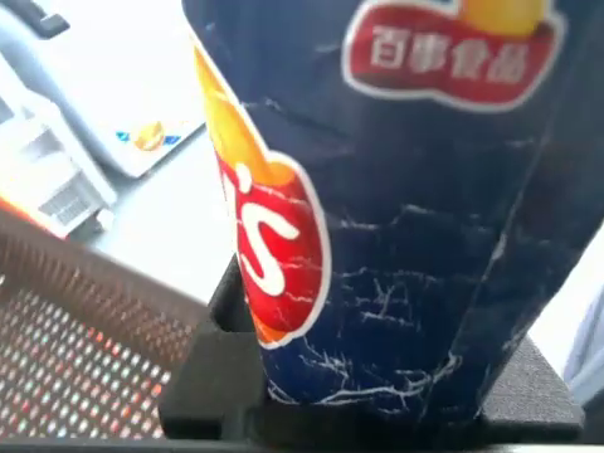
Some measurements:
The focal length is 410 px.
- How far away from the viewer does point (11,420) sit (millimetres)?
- 301 millimetres
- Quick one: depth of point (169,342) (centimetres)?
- 28.1 centimetres
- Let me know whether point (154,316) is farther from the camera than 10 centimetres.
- yes
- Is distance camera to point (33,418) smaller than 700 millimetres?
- yes
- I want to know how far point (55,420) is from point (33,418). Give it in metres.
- 0.019 metres
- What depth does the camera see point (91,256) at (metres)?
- 0.298 metres
